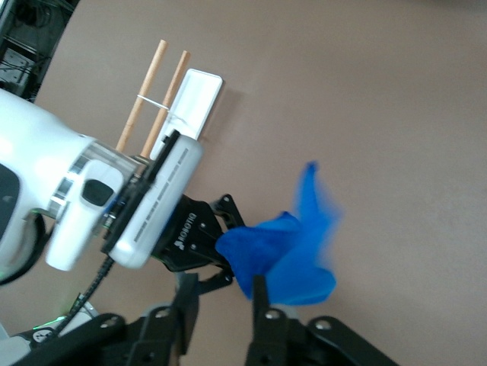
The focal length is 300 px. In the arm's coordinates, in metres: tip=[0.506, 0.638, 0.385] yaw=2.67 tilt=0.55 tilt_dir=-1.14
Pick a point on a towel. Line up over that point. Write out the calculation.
Towel: pixel (286, 255)
Where the gripper would land: (335, 260)
Offset right in the picture ~ 0.021 m (measured parallel to the ground, though from here the point appears left of the landing spot)
Offset up in the picture ~ 0.019 m
Picture right, in the arm's axes = (cos(yaw), sin(yaw)) = (cos(2.67), sin(2.67)) = (-0.891, 0.454)
Picture up, in the arm's axes = (-sin(yaw), cos(yaw)) = (-0.454, -0.891)
Move = offset right * picture right + offset up * picture up = 0.021 * (-0.891, 0.454) + 0.019 * (-0.454, -0.891) = (-0.027, -0.007) m
New position = tip + move = (0.506, 0.638) + (-0.027, -0.007) = (0.479, 0.631) m
Distance to move = sqrt((-0.027)**2 + (-0.007)**2) = 0.028 m
Lined up to begin with (within 0.02 m)? 0.028 >= 0.02, so no
